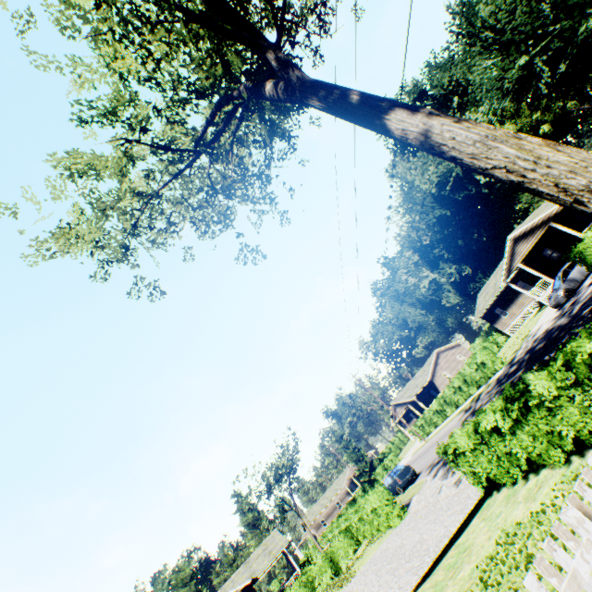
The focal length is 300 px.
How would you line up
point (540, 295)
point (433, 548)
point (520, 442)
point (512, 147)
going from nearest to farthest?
point (512, 147)
point (520, 442)
point (433, 548)
point (540, 295)

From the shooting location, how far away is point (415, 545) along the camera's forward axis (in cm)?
1140

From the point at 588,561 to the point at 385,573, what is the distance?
12677 mm

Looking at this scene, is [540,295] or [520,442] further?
[540,295]

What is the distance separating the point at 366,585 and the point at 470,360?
33.3m

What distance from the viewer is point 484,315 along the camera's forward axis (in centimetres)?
4184

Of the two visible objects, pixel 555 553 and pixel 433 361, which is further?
pixel 433 361

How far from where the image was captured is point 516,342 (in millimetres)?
30984

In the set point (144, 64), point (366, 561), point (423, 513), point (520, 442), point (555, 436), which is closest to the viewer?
point (144, 64)

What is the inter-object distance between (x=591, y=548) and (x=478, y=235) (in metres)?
55.5

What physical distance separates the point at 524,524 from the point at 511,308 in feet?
129

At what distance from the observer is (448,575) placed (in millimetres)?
7781

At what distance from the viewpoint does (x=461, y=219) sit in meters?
49.2

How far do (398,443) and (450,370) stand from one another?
29.3m

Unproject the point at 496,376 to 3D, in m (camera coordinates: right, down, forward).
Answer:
(17.18, 6.94, 25.39)

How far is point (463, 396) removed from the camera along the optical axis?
103 feet

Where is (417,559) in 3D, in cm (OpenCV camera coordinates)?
(410, 887, 998)

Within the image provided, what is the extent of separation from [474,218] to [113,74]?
5603 centimetres

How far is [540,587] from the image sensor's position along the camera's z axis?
2457 millimetres

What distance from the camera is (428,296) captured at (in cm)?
7650

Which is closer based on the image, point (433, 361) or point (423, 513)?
point (423, 513)

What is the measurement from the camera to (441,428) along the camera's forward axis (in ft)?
105

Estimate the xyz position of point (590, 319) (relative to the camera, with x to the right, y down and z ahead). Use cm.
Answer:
(1395, 112, 1402)
